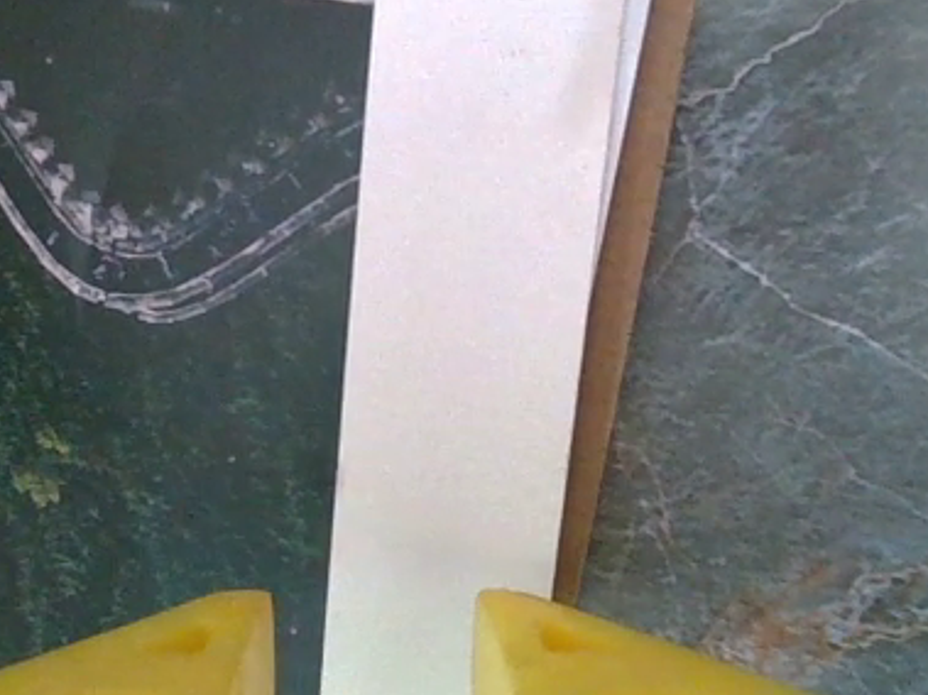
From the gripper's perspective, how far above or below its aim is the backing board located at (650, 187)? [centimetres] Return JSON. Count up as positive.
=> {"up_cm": 3.9}
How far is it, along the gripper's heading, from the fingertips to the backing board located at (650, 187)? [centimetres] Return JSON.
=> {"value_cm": 2.1}
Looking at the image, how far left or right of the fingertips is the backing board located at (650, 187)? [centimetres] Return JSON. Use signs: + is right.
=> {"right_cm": 2.7}
